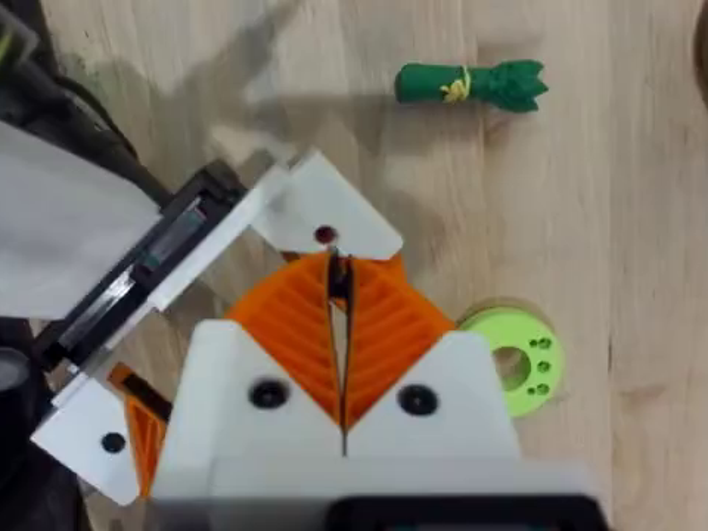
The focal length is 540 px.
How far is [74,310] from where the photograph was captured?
7.59 inches

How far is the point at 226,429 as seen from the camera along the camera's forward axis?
0.127 metres

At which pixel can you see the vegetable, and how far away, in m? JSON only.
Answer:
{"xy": [472, 83], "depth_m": 0.357}

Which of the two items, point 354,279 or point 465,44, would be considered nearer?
point 354,279

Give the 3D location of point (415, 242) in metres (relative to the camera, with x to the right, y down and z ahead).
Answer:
(0.045, -0.017, 0.406)

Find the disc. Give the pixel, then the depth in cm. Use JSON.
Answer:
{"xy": [516, 354], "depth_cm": 43.1}

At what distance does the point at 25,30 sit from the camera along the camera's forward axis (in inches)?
4.06

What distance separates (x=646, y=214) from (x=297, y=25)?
0.289 meters

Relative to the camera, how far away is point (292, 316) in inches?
6.60

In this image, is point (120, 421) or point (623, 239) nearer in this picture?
point (120, 421)

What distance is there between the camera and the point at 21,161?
131 millimetres

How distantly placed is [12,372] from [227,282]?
3.939ft

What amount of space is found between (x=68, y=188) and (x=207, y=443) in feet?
0.270

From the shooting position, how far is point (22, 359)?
133.2 centimetres

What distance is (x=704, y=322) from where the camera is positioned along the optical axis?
437 mm

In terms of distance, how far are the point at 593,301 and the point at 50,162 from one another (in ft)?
1.292

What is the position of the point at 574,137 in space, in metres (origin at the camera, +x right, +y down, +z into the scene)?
(0.157, -0.092, 0.392)

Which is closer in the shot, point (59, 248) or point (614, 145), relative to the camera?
point (59, 248)

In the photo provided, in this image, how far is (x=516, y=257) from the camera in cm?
41.3
